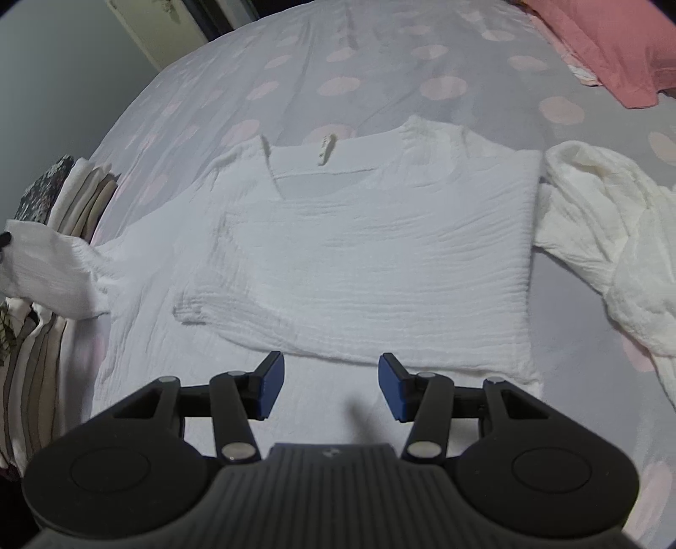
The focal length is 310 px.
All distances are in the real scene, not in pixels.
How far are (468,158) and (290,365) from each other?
0.836 ft

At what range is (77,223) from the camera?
449 mm

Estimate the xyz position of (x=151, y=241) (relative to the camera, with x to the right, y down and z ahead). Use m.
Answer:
(-0.257, -0.066, 0.405)

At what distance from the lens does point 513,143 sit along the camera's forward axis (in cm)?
28.2

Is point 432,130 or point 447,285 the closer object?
point 447,285

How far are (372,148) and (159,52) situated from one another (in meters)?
2.24

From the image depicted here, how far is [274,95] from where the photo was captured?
1.574ft

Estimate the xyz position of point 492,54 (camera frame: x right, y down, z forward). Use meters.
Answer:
(0.264, -0.383, 0.370)

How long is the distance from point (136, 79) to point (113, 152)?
1485mm

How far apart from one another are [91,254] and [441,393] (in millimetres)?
554

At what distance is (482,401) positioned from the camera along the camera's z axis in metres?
0.08

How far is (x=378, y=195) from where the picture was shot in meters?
0.30

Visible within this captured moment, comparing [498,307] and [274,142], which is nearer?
[498,307]

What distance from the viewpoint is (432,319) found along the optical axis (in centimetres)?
23.1

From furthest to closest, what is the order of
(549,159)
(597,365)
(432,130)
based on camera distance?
(432,130) → (549,159) → (597,365)

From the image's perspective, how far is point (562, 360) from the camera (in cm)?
18.5

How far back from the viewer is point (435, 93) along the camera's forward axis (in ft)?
1.17

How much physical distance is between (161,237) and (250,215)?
6.15 inches

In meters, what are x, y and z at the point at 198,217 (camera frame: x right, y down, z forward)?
(-0.171, -0.091, 0.383)

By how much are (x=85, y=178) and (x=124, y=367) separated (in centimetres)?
41.1

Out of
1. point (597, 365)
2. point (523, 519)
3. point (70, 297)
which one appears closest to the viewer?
point (523, 519)

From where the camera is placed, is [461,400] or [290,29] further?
[290,29]

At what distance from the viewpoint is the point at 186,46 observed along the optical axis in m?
1.44
